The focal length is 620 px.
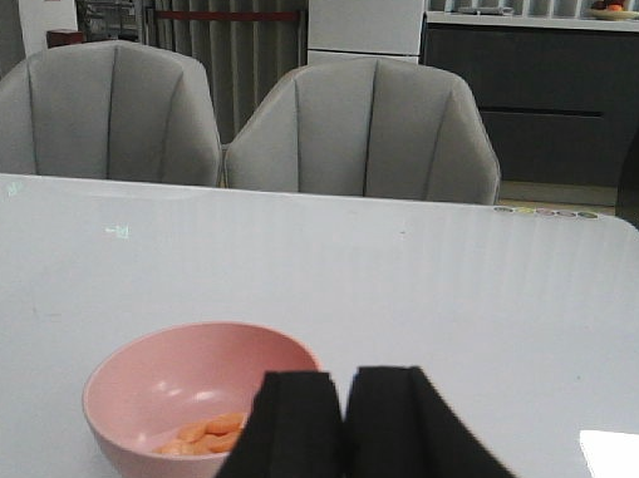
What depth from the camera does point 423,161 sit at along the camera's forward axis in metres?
1.116

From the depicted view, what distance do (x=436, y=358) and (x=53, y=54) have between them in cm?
100.9

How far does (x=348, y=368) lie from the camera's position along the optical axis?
48.3cm

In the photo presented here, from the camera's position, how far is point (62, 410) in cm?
42.5

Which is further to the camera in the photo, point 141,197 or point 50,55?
point 50,55

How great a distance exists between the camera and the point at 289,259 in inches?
26.70

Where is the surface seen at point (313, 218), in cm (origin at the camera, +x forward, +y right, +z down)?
(80.1, -0.8, -2.6)

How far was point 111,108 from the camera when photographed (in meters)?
1.211

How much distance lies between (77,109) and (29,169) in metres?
0.144

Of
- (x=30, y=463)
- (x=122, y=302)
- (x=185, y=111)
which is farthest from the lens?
(x=185, y=111)

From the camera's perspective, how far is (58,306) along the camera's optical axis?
56.3 cm

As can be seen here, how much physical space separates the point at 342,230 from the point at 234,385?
0.378 meters

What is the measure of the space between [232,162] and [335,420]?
1013mm

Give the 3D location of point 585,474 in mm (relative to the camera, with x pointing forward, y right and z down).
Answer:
(381, 165, 146)

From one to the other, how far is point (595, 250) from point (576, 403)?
328 millimetres

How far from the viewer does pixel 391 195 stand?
115.0 centimetres

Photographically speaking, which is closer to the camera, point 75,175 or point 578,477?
point 578,477

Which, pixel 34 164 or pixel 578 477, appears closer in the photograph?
pixel 578 477

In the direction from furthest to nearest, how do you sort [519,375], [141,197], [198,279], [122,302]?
[141,197]
[198,279]
[122,302]
[519,375]

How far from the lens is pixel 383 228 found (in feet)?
2.538

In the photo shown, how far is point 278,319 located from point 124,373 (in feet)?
0.631

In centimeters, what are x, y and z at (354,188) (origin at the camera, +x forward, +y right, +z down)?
(117.4, 6.7, -9.5)

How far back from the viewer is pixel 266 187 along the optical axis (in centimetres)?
112.1
